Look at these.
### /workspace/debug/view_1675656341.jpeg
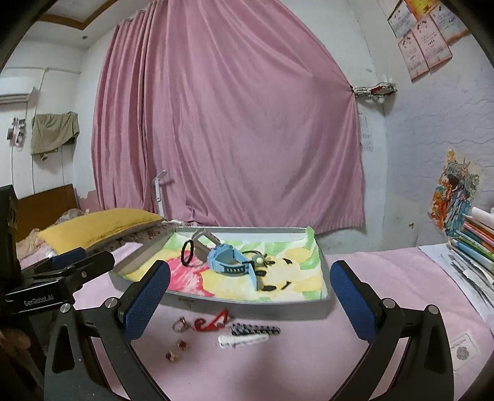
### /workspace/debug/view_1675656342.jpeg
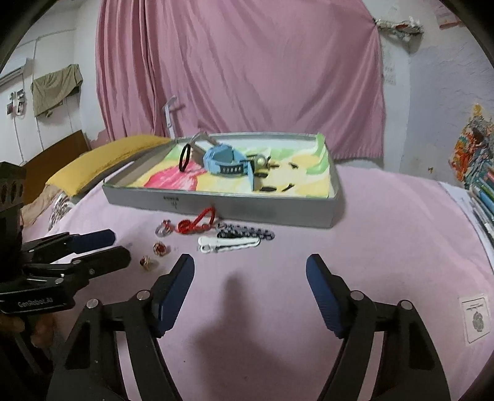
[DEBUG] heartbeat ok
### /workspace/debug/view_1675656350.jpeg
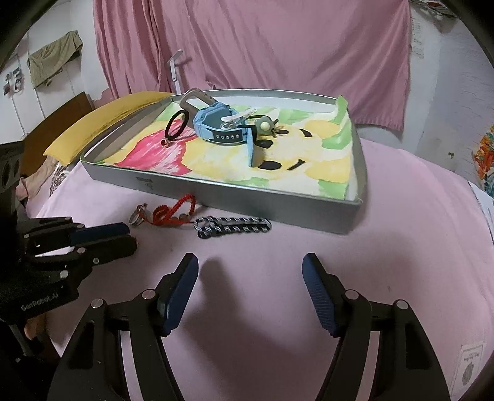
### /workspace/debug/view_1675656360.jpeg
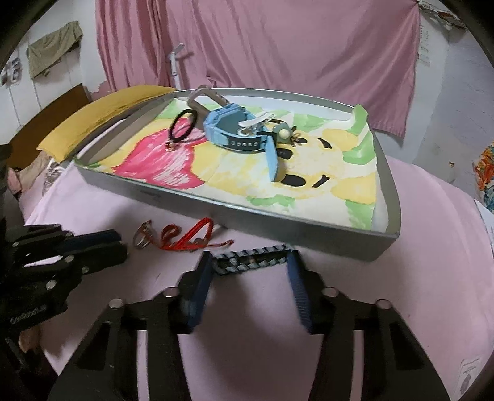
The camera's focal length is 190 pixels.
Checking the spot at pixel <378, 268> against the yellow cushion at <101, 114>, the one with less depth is the spot at pixel <378, 268>.
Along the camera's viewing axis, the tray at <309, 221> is 0.104 metres out.
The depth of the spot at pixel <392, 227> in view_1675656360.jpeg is 0.105 metres.
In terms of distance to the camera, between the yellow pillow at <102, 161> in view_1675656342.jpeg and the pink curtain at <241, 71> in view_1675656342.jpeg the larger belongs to the pink curtain.
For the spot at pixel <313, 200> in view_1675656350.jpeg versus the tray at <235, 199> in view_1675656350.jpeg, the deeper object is the tray at <235, 199> in view_1675656350.jpeg.
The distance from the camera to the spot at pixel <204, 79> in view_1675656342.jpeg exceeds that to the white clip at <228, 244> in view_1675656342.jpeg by 0.905 metres.
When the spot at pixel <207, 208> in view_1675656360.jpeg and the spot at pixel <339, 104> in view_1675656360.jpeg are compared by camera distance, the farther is the spot at pixel <339, 104> in view_1675656360.jpeg.
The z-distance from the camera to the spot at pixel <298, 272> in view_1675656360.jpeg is 0.095 metres.
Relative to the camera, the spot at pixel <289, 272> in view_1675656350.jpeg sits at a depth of 0.122 metres.
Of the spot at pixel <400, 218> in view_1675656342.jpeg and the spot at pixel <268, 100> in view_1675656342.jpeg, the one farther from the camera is the spot at pixel <268, 100> in view_1675656342.jpeg.
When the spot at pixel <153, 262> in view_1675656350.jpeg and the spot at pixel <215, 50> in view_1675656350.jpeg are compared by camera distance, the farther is the spot at pixel <215, 50> in view_1675656350.jpeg.
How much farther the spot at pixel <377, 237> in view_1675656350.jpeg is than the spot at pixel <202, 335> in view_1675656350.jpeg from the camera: 0.032 metres.
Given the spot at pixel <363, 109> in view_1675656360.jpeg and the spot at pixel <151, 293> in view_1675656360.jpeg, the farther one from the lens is the spot at pixel <363, 109> in view_1675656360.jpeg.
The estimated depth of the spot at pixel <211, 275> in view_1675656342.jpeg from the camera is 0.154 metres.
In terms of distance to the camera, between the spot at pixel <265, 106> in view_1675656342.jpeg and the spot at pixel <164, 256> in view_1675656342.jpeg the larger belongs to the spot at pixel <265, 106> in view_1675656342.jpeg.
